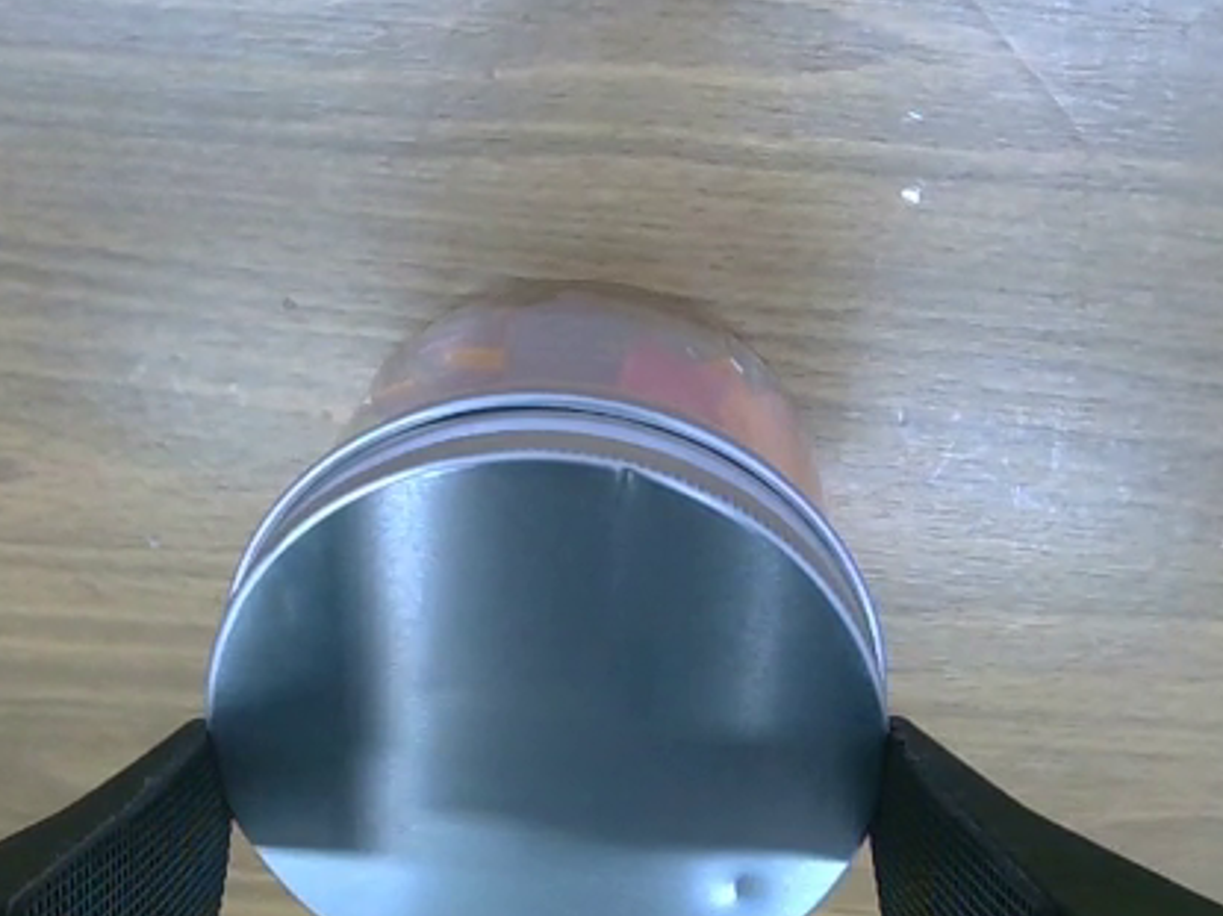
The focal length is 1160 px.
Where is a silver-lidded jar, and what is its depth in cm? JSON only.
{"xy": [549, 678], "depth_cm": 12.7}
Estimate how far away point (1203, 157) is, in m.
0.164
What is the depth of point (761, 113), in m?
0.164
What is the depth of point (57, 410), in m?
0.190
